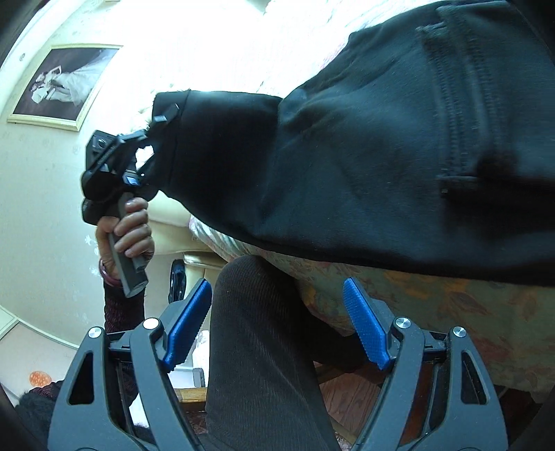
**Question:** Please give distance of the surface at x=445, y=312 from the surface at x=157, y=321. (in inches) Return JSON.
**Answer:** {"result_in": 6.2}

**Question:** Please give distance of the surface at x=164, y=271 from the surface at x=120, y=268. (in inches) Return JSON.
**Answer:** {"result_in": 46.4}

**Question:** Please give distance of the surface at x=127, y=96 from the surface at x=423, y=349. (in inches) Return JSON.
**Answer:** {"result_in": 71.9}

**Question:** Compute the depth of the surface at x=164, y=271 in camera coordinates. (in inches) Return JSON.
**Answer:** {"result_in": 47.8}

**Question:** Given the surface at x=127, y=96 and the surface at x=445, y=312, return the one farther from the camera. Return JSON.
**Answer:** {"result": "surface at x=127, y=96"}

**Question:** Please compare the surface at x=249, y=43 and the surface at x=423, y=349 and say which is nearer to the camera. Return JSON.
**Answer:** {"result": "surface at x=423, y=349"}

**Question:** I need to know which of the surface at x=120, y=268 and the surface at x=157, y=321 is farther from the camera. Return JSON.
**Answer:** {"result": "surface at x=120, y=268"}

